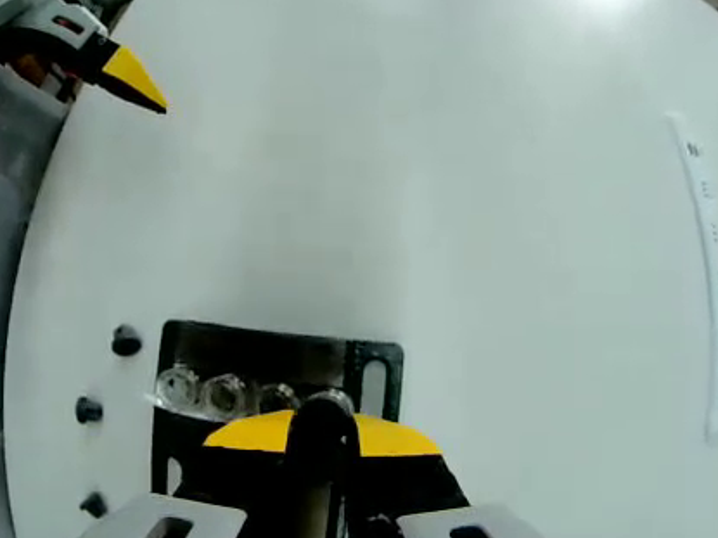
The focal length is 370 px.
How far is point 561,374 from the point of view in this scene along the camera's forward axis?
196mm

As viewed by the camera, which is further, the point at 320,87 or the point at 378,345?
the point at 320,87

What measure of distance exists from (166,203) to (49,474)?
0.229 metres

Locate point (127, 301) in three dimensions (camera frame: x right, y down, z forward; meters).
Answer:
(-0.145, 0.024, 0.200)

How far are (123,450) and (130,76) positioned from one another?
0.227 meters

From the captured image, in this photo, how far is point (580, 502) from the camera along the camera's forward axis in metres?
0.175

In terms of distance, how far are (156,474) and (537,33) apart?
17.93 inches

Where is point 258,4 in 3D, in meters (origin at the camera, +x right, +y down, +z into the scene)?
(-0.085, -0.241, 0.264)

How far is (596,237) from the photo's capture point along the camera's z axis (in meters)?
0.217

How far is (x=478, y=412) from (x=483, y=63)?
0.251 meters

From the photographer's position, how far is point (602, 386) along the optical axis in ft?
0.636

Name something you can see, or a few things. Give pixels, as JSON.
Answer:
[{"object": "dark rubber stopper", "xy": [324, 410]}]

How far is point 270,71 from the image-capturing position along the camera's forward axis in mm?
242

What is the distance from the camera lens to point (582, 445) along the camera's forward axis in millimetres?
185

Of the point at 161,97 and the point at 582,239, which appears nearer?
the point at 161,97

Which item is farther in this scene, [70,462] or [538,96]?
[538,96]

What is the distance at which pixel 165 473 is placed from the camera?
6.78 inches

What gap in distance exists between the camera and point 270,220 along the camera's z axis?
8.43 inches
